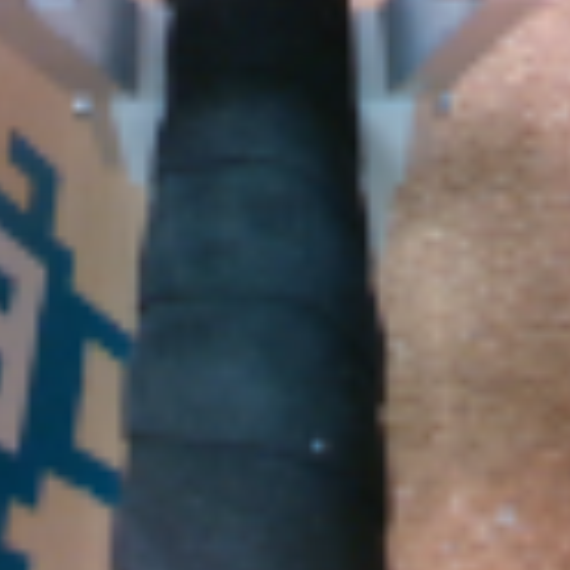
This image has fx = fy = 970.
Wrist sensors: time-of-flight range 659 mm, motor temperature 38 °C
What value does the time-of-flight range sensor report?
659 mm
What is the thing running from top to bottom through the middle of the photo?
A long, dark object with banded seams
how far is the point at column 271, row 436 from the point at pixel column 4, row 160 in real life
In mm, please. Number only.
73
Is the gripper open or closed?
Open
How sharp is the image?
The image is blurry and lacks fine detail.
